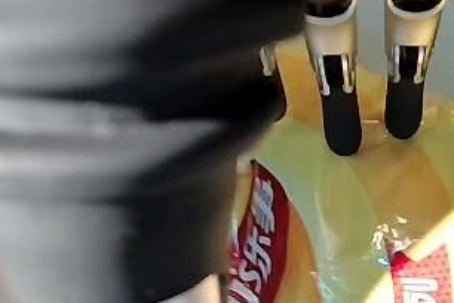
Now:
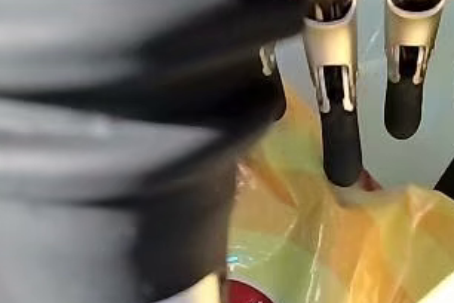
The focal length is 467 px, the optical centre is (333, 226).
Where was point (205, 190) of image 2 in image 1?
on the gripper
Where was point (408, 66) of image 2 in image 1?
on the gripper
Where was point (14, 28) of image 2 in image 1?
on the gripper
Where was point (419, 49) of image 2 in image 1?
on the gripper
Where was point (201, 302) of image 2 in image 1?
on the gripper
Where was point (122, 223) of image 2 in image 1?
on the gripper
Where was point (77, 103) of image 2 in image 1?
on the gripper
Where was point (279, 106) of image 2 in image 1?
on the gripper
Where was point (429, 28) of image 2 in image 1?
on the gripper
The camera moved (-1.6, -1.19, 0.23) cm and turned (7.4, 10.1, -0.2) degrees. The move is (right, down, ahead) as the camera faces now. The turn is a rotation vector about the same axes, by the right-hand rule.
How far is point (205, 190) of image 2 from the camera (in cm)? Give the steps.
Match in image 1: it moves with the camera, so can't triangulate
Estimated depth ≈ 6.0 cm
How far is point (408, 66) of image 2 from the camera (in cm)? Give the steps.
Match in image 1: it moves with the camera, so can't triangulate
Estimated depth ≈ 14.7 cm
